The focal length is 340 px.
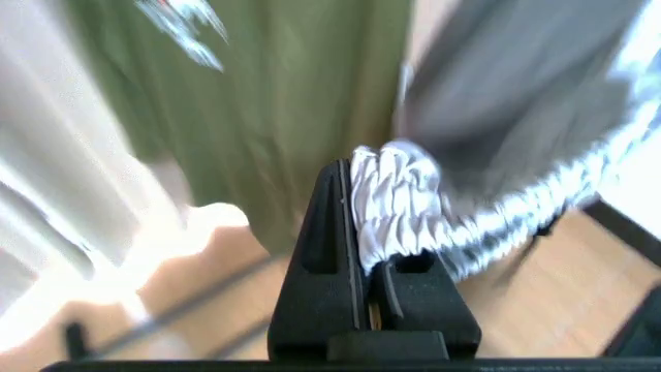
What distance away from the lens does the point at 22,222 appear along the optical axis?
679 millimetres

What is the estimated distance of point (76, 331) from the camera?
819mm

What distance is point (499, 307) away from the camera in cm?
98.4

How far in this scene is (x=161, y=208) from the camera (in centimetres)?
85.8

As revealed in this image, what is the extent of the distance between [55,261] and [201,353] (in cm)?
41.4

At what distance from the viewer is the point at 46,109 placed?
1.857 feet

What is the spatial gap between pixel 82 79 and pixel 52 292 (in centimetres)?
59.8

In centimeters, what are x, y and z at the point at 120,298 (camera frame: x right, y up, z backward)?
(-54.5, -30.2, -88.0)

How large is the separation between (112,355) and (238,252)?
1.255 ft

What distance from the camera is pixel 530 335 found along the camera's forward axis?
939 mm

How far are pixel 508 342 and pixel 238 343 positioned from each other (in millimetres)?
734

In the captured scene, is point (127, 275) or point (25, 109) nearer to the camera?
point (25, 109)

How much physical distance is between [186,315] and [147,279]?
0.16 metres

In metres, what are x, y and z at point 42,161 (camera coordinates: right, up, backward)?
(-0.524, 0.041, -0.616)

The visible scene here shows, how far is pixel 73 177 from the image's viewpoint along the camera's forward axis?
2.196 feet

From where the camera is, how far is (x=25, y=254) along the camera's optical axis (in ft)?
2.40

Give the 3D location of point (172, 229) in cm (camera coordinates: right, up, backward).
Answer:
(-42.6, -12.7, -93.2)

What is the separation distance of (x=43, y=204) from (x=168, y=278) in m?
0.36

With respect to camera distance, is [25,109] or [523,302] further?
[523,302]

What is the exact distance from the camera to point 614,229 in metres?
1.19

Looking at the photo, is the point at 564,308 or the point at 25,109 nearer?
the point at 25,109
